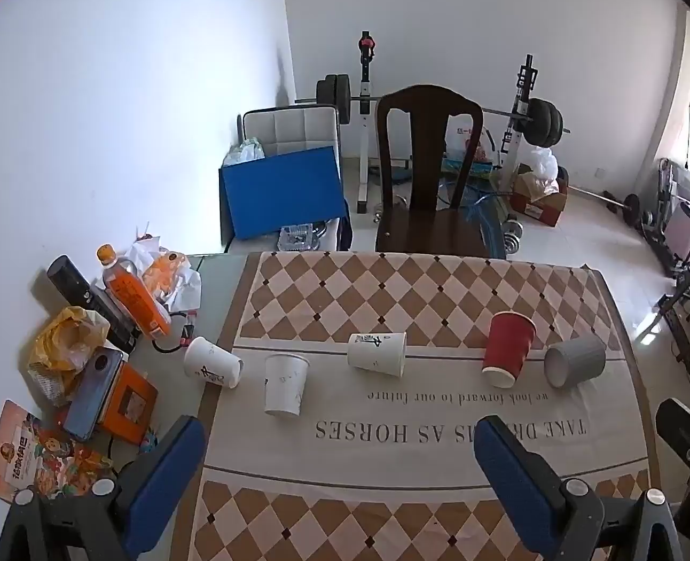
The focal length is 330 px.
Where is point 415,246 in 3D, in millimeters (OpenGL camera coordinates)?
(273, 137, -1262)

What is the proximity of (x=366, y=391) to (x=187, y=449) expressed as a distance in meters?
0.455

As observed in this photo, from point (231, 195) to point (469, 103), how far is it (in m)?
0.980

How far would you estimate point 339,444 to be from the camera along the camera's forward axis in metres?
0.459

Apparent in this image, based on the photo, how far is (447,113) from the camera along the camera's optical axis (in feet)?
3.694

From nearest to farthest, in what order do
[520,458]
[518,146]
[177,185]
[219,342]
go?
[520,458]
[219,342]
[177,185]
[518,146]

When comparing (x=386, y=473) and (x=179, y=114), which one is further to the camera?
(x=179, y=114)

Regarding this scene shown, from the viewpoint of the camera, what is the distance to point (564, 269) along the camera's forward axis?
698mm

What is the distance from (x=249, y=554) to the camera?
336 mm

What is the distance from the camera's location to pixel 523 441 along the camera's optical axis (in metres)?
0.438

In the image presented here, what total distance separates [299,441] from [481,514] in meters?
0.310

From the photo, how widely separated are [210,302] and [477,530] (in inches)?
26.07

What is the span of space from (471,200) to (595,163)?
1.507 m

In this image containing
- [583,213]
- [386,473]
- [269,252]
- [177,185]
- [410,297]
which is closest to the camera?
[386,473]

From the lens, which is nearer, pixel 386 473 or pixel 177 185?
pixel 386 473

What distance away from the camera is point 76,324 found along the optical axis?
42.1 centimetres

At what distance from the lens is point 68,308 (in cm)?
40.9

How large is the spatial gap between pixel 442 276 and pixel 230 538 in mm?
636

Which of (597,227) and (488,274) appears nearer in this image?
(488,274)

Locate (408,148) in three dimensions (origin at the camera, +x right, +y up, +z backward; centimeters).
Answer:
(48.3, 102.5, -235.7)

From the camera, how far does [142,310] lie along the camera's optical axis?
0.531 metres

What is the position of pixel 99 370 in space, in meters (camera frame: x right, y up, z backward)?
(-0.399, -0.132, -0.407)

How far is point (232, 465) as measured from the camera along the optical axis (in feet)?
1.421
